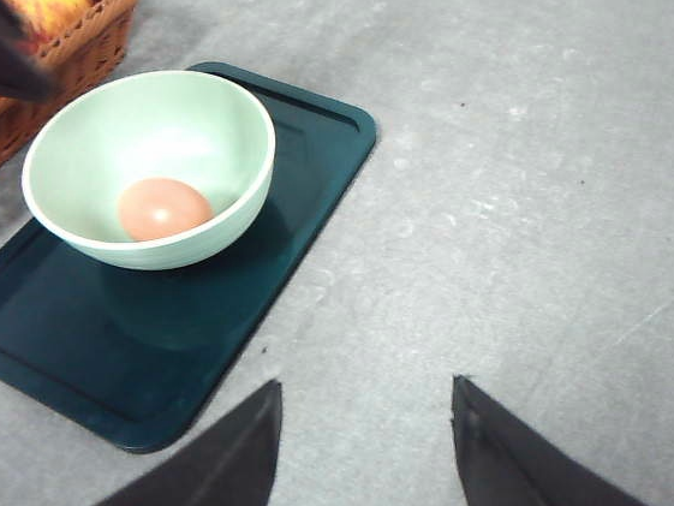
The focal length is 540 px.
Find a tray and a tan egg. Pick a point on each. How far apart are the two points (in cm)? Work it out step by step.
Tray: pixel (91, 352), depth ≈ 29.7 cm
Tan egg: pixel (163, 208), depth ≈ 30.3 cm
Difference in the image plane ≈ 8.7 cm
Depth difference = 30.3 - 29.7 = 0.6 cm
Distance = √(difference in the image plane² + depth difference²) = √(8.7² + 0.6²) = 8.7 cm
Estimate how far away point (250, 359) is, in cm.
29.9
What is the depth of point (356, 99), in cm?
41.5
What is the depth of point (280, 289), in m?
0.322
